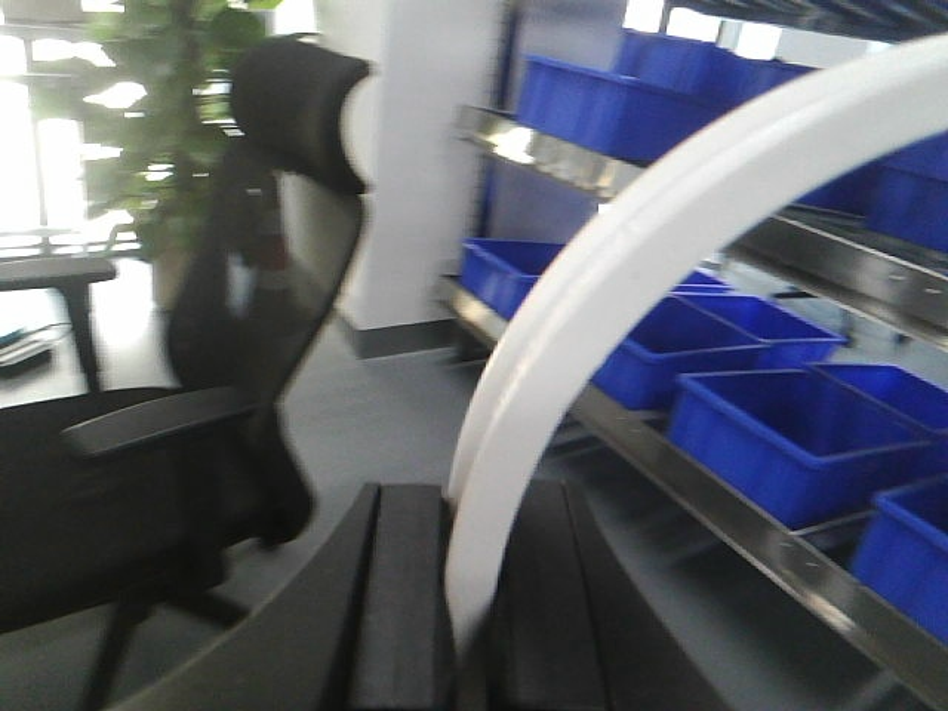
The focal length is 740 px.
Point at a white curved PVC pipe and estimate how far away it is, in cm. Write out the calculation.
Position in the image: (593, 283)
Endpoints: (456, 510), (883, 51)
Size in pixels = sqrt((883 - 456)^2 + (510 - 51)^2) = 627 px
Real size ≈ 6.9 cm
Distance from the camera = focal length * real size / size in pixels = 740 * 6.9 / 627 = 8.1 cm
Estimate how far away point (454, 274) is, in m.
2.36
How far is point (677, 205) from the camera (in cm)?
7.9
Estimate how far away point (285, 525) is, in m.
1.26
